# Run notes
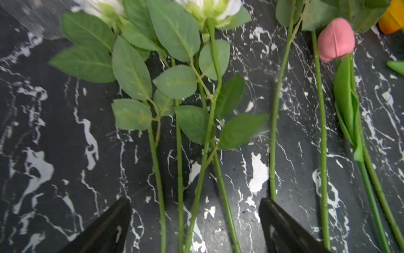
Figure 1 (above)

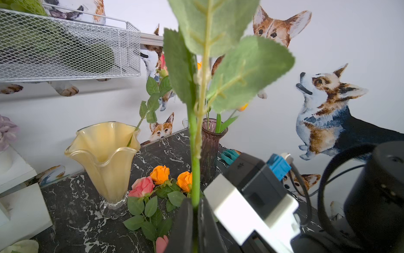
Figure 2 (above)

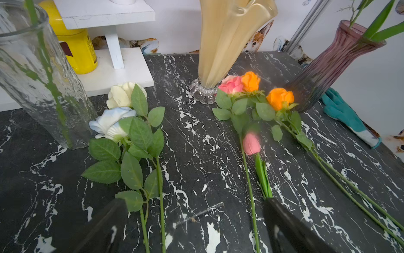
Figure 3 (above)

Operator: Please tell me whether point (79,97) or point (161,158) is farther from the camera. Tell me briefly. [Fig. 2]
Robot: The farther one is point (161,158).
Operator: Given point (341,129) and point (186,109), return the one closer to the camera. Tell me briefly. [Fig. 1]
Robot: Pretty sure it's point (186,109).
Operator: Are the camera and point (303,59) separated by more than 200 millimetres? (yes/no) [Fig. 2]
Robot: yes
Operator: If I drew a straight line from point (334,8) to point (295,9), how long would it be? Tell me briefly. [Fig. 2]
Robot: That's roughly 111 millimetres.
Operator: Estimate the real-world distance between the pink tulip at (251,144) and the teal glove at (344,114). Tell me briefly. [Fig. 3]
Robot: My estimate is 399 millimetres.
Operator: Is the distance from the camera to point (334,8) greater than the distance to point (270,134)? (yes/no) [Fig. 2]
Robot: no
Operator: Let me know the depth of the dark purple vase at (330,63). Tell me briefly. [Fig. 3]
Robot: 372 millimetres from the camera.
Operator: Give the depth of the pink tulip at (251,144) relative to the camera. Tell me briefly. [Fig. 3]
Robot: It's roughly 324 millimetres from the lens.
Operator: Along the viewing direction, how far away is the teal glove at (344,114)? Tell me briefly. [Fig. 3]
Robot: The depth is 492 millimetres.
